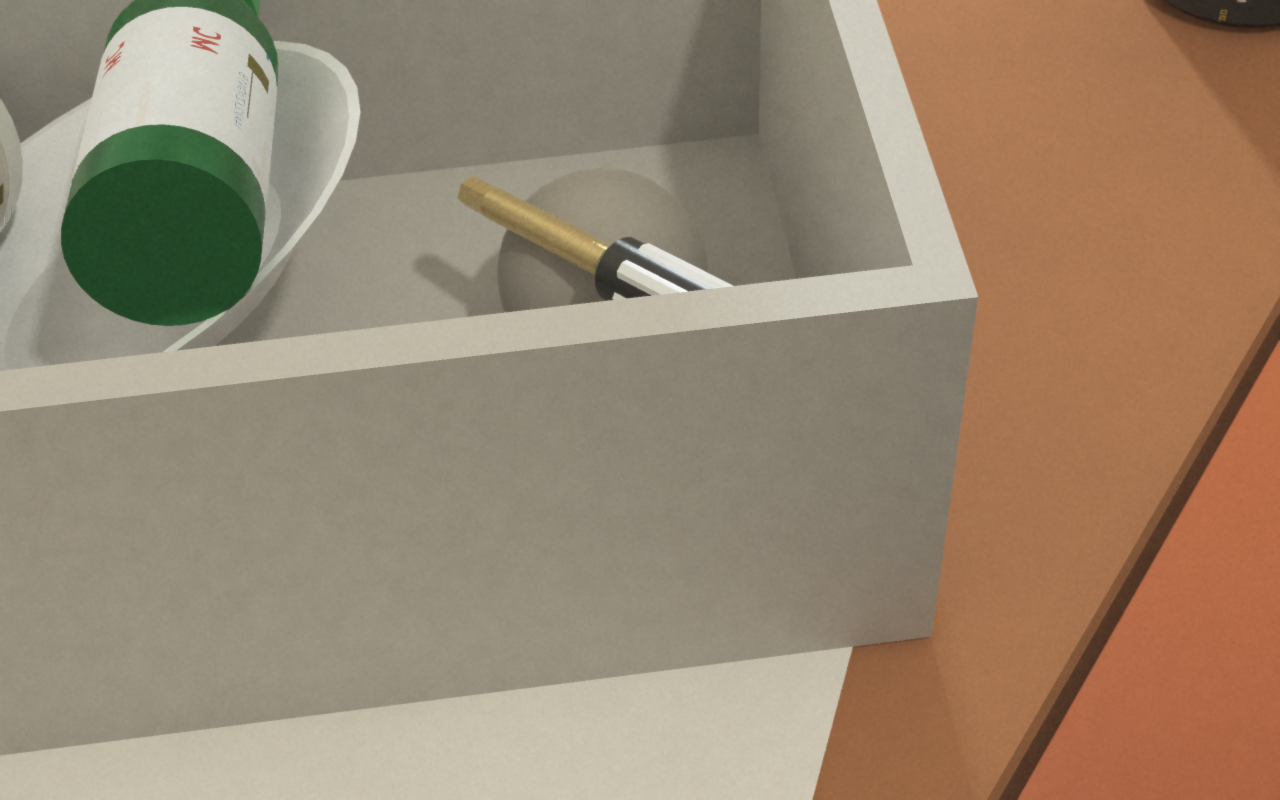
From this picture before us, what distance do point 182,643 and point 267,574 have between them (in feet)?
0.104

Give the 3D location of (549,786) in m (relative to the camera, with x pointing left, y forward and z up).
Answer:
(0.021, 0.468, -0.091)

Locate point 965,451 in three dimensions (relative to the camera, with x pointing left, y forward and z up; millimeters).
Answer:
(-87, 534, -14)

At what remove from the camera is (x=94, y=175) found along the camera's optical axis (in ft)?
1.378

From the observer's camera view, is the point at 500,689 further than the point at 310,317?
No

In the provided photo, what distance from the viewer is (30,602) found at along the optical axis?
43.6cm

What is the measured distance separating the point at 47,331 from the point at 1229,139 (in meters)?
0.354

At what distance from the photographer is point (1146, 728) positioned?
1324 mm

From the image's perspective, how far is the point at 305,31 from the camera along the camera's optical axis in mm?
564

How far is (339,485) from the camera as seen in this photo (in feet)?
1.380

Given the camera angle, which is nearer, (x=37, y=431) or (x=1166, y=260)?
(x=37, y=431)

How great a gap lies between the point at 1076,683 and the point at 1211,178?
18.1 cm

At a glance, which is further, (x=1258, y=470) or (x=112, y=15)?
(x=1258, y=470)

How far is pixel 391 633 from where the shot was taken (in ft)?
1.517

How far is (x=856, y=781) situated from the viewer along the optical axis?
46.8 cm

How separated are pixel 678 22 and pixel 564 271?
108mm

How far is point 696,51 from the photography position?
0.587 m
